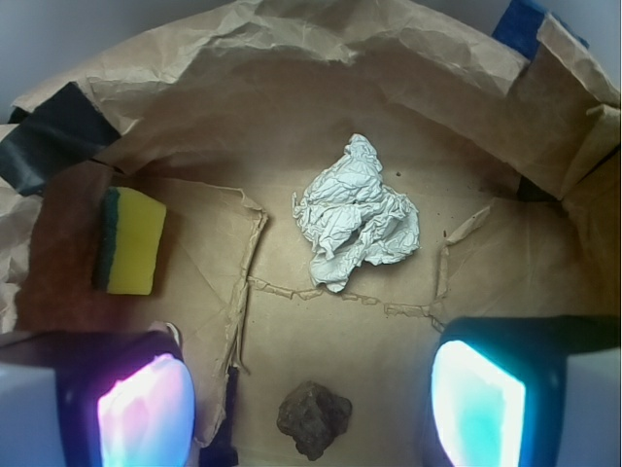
For a two-finger grasp, how wide is the yellow sponge?
2.9 cm

If I'm looking through this camera, how far away is the brown paper bin?
11.4 cm

